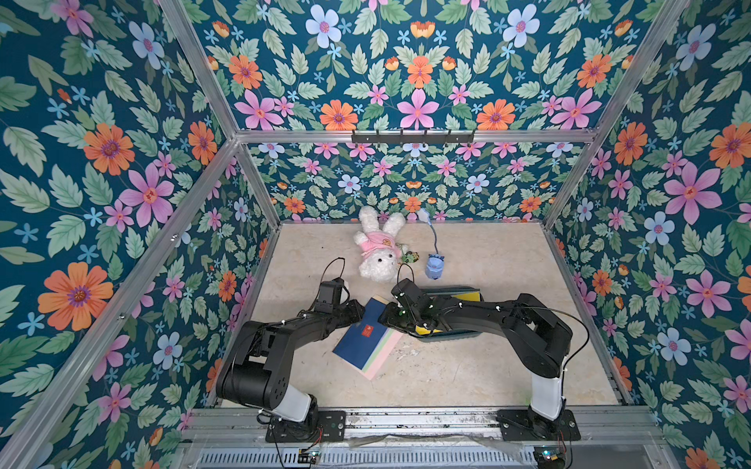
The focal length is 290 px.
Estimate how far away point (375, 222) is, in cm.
110.1
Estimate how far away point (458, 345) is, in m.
0.893
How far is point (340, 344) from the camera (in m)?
0.889
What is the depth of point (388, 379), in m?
0.832
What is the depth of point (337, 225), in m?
1.246
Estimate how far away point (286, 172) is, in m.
1.071
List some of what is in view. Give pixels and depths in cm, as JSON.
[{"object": "aluminium base rail", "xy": [211, 439], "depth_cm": 74.3}, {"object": "dark teal storage box", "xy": [448, 292], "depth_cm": 92.2}, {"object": "white plush bunny toy", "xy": [380, 253], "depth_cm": 99.0}, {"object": "blue cat desk lamp", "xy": [435, 264], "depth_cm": 98.6}, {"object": "small green flower toy", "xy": [412, 257], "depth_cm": 108.4}, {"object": "pink envelope", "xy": [394, 338], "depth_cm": 90.5}]
